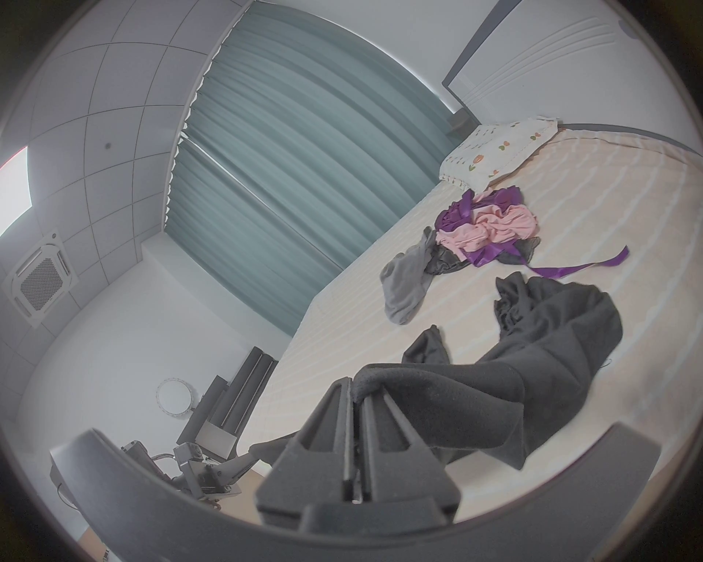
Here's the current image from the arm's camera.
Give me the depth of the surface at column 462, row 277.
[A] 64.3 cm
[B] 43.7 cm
B

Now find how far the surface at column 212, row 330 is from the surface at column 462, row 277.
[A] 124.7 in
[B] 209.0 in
A

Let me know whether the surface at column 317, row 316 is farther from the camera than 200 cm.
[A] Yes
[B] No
B

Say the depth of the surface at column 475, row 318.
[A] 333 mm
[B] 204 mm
A

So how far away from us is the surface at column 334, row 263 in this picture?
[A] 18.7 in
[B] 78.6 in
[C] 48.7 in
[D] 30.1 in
B

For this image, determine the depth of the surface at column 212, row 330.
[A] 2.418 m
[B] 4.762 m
A

